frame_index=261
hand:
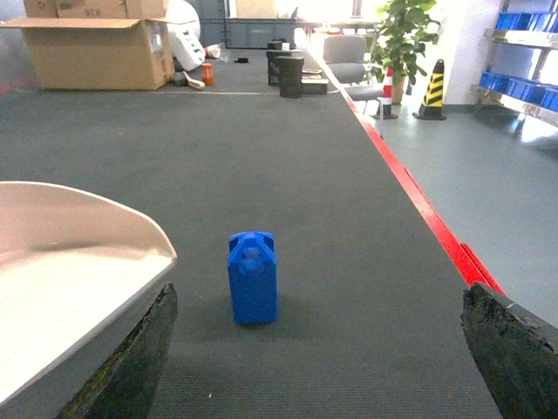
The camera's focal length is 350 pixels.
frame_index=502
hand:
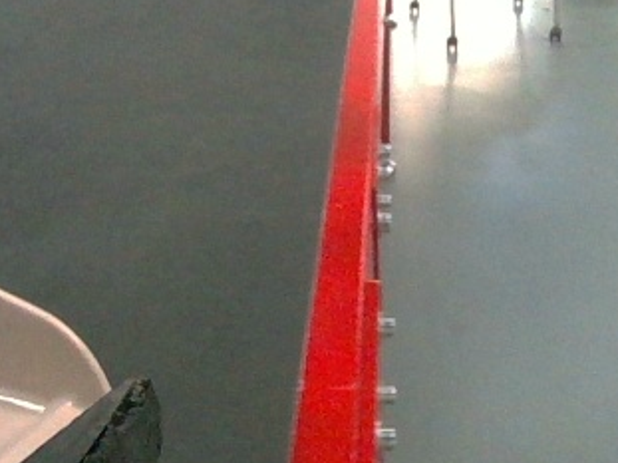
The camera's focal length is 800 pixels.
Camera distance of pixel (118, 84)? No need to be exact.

817 millimetres

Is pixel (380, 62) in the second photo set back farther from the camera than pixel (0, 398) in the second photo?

yes

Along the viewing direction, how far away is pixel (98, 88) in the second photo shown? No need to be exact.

809 millimetres

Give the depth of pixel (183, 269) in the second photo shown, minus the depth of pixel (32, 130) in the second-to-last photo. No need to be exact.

-421 millimetres

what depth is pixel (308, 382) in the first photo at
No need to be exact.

305 millimetres

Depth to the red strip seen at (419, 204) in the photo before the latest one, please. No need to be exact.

597 millimetres

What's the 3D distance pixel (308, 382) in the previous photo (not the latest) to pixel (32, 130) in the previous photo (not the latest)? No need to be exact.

1028 millimetres

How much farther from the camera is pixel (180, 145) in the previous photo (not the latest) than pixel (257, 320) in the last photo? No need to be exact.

378 millimetres

